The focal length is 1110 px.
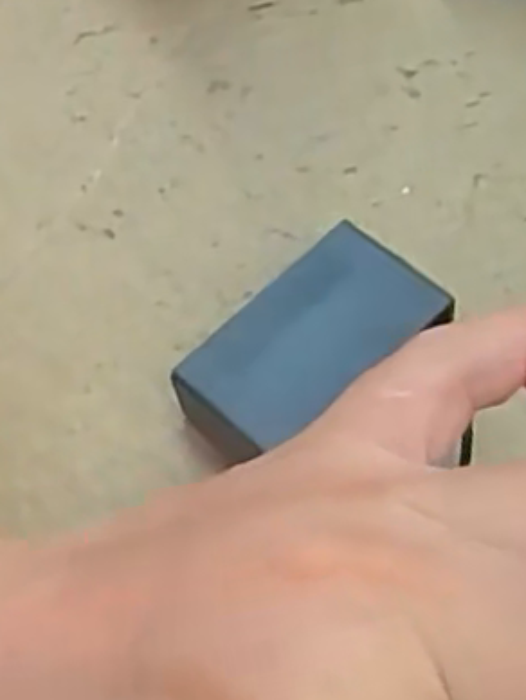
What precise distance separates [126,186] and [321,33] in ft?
0.198

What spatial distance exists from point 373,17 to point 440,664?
0.177 metres

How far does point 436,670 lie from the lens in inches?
4.88

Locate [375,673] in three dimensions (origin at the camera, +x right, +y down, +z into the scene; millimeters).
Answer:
(12, 34, 120)

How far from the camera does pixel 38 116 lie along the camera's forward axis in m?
0.247

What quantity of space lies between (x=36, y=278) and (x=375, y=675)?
5.38 inches

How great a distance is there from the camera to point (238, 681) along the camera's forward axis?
0.119 metres

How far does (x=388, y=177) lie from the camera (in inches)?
9.62

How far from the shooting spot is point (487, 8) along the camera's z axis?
26.0cm

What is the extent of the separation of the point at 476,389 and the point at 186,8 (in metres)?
0.135

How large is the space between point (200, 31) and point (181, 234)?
54 mm

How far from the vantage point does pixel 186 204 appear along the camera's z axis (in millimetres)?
241

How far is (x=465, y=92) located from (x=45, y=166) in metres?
0.097

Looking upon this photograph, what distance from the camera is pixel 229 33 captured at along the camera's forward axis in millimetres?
258

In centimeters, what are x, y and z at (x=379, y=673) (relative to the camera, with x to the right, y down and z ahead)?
(1.2, 3.4, 12.0)

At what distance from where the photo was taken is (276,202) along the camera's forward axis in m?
0.241

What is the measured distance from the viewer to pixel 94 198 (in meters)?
0.240

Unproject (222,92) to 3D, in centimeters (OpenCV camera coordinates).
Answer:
(-0.9, -5.9, 25.1)
